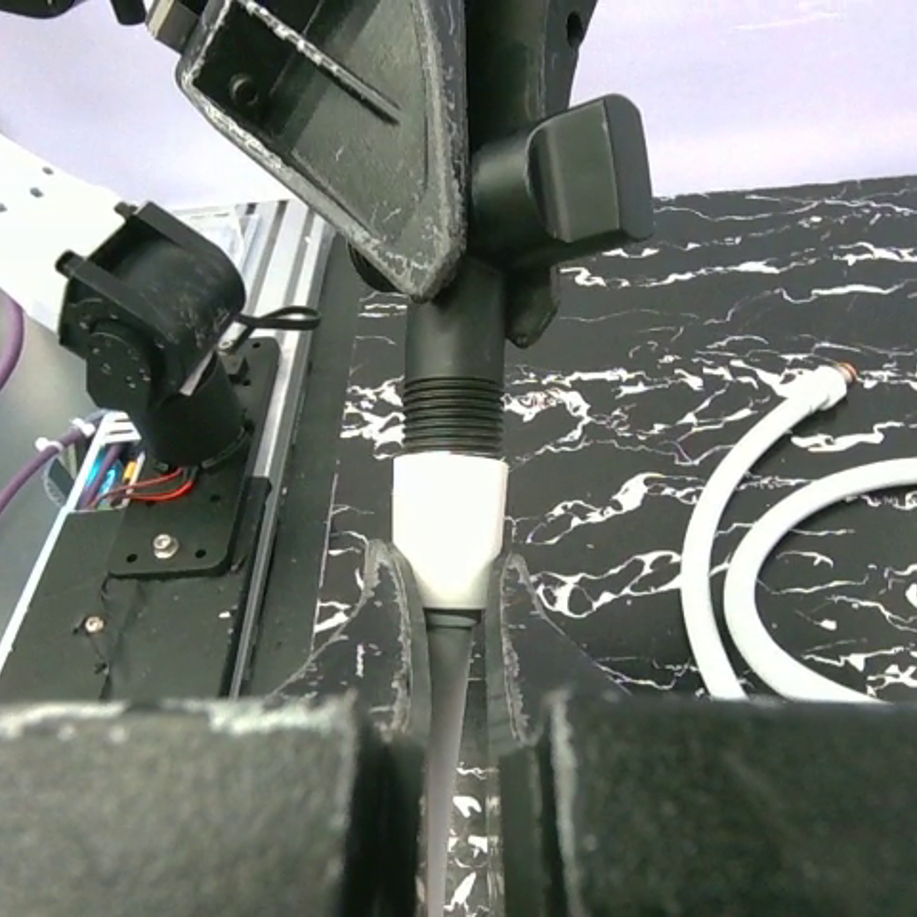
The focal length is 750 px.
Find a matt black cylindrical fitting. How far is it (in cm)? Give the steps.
Location: (455, 333)
Edges: (451, 452), (457, 277)
Apparent span = √((457 - 451)² + (452 - 277)²) = 175 px
Physical span ≈ 3.2 cm
Depth = focal length × physical span / apparent span = 750 × 3.2 / 175 = 13.7 cm
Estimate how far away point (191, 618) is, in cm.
39.7
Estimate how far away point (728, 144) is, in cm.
62.4
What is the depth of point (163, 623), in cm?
39.6
